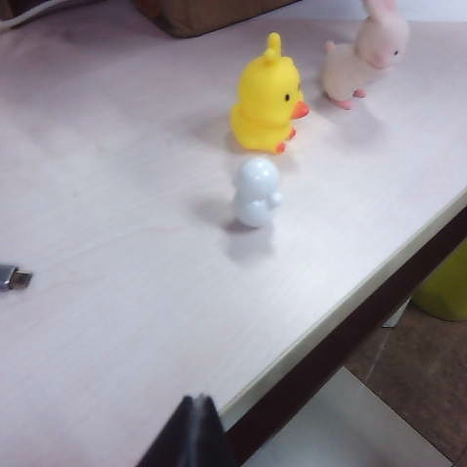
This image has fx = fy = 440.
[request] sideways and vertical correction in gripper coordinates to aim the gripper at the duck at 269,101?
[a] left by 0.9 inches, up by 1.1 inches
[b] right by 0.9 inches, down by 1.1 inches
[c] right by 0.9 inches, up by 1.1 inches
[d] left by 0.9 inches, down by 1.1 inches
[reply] [c] right by 0.9 inches, up by 1.1 inches
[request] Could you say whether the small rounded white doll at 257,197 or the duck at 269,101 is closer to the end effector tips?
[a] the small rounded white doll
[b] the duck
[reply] [a] the small rounded white doll
